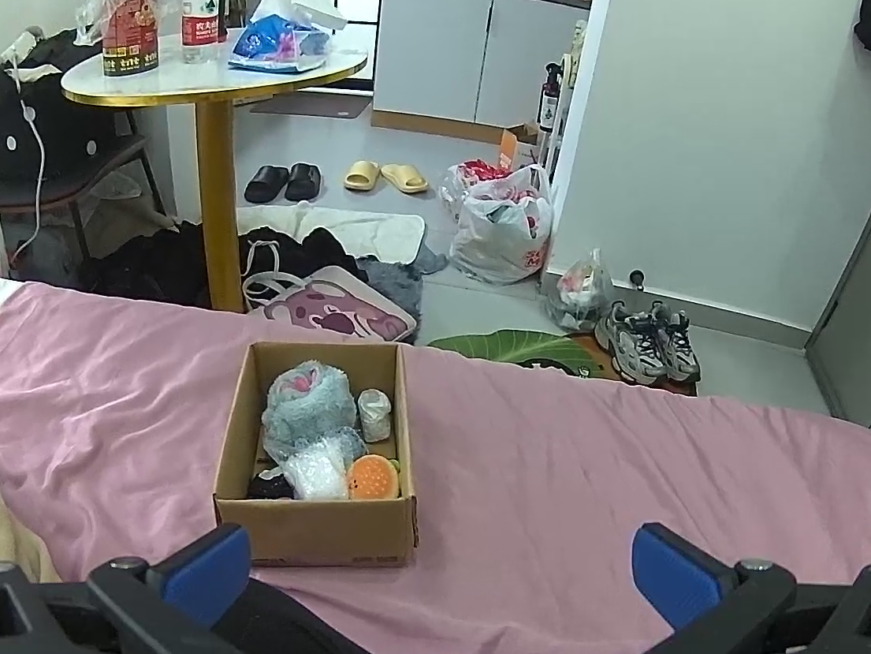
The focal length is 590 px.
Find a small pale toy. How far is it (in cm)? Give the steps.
Position in the image: (375, 411)
Opposite edges: (371, 388), (380, 441)
Apparent span = sqrt((380 - 371)^2 + (441 - 388)^2) = 54 px
Actual span: about 5.2 cm
Depth = focal length * actual span / apparent span = 590 * 5.2 / 54 = 56.8 cm
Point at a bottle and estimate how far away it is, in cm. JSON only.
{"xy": [202, 1], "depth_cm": 71.9}
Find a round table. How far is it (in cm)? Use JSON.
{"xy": [214, 84], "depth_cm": 69.5}
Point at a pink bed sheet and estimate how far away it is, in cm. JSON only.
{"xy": [568, 462], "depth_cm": 59.0}
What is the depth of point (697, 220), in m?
1.428
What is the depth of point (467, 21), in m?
2.130
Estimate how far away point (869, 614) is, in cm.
7.1
